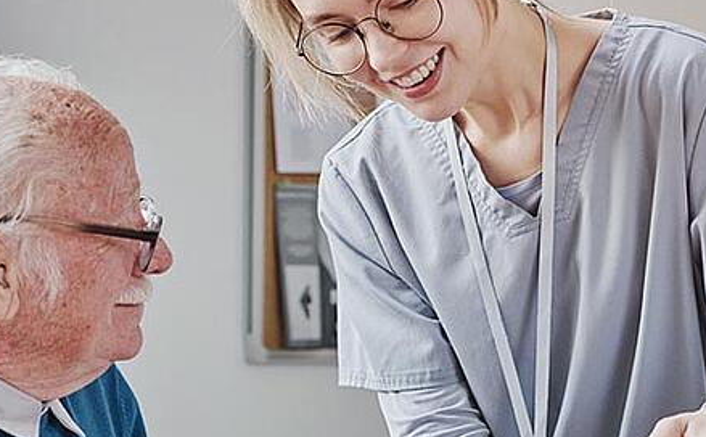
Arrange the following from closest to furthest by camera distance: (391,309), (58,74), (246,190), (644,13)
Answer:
(58,74) → (391,309) → (246,190) → (644,13)

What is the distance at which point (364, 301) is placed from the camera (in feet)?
5.91

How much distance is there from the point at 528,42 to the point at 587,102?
81 millimetres

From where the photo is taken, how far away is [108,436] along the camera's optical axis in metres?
1.65

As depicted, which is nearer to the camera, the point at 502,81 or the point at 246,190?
the point at 502,81

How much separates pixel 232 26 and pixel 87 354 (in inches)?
61.1

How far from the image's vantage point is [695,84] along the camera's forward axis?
168 centimetres

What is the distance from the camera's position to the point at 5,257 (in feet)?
4.62

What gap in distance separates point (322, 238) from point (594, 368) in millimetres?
1376

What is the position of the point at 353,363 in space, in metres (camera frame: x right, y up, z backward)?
(0.00, -0.15, -1.81)

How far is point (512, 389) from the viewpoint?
5.58 ft

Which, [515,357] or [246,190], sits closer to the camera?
[515,357]

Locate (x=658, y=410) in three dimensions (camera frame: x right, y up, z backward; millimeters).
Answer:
(285, -180, -1671)

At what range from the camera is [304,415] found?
9.98 ft

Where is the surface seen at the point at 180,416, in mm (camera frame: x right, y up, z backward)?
(-281, -325, -2871)

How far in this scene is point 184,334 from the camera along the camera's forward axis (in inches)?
113

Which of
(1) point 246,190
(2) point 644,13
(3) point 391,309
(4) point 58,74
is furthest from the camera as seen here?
(2) point 644,13

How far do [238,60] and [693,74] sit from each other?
1.38 metres

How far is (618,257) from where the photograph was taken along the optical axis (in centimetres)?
167

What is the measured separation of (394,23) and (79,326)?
40cm

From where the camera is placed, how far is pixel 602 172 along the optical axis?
170 centimetres

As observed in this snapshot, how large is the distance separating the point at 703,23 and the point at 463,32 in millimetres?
2155
